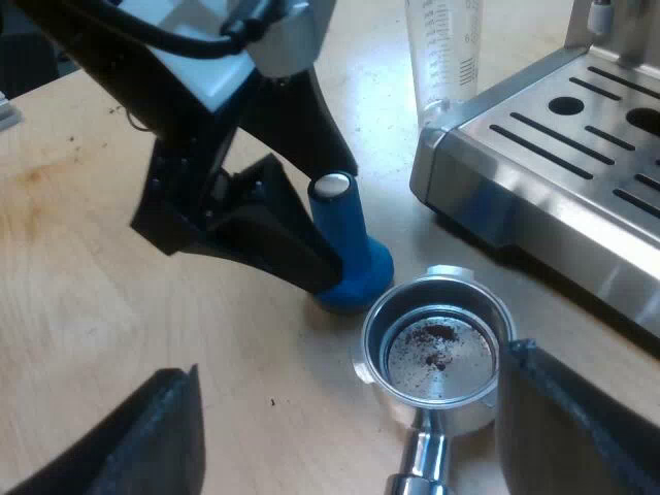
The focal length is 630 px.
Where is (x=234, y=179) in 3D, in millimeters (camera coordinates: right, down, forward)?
(-42, -32, 252)

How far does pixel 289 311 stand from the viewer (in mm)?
349

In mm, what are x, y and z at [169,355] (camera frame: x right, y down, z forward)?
(-91, 52, 340)

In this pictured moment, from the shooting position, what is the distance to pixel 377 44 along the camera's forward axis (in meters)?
0.55

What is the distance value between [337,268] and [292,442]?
0.08 metres

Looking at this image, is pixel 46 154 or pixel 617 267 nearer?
pixel 617 267

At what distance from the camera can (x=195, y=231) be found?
0.24 meters

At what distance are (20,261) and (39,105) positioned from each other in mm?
209

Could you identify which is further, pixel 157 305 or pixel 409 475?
pixel 157 305

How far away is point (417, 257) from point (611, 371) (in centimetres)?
11.9

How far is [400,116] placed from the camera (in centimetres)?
46.9

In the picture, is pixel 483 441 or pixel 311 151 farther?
pixel 311 151

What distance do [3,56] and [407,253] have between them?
991 mm

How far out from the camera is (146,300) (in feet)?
1.22

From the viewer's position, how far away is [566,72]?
37.2cm

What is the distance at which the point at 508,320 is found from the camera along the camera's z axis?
9.86 inches

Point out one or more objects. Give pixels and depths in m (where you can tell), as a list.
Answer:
- pale wooden table (93, 278): 0.392 m
- holder (451, 275): 0.259 m
- tamper (340, 232): 0.314 m
- clear measuring glass (443, 57)

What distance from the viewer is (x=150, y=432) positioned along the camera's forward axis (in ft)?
0.29
